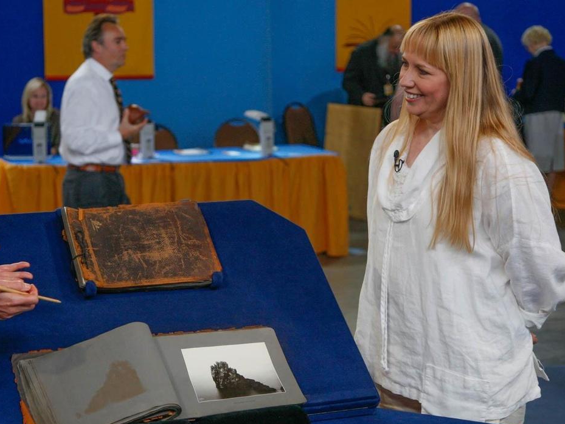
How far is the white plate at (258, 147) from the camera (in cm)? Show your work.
Edges: (242, 147), (279, 148)
Physical size: about 25.4 cm
Size in pixels = sqrt((279 - 242)^2 + (148 - 147)^2) = 37 px
Focal length: about 860 px
Depth = focal length * physical size / size in pixels = 860 * 25.4 / 37 = 590.4 cm
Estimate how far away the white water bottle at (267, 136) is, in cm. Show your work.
Edges: (266, 115), (266, 157)
Physical size: about 26.9 cm
Size in pixels = 157 - 115 = 42 px
Depth = focal length * physical size / size in pixels = 860 * 26.9 / 42 = 550.8 cm
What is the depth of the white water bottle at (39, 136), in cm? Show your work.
Edges: (39, 110), (39, 162)
Physical size: about 32.3 cm
Size in pixels = 162 - 110 = 52 px
Depth = focal length * physical size / size in pixels = 860 * 32.3 / 52 = 534.2 cm
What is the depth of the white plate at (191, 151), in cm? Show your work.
Edges: (174, 151), (208, 151)
Physical size: about 23.1 cm
Size in pixels = 208 - 174 = 34 px
Depth = focal length * physical size / size in pixels = 860 * 23.1 / 34 = 584.3 cm
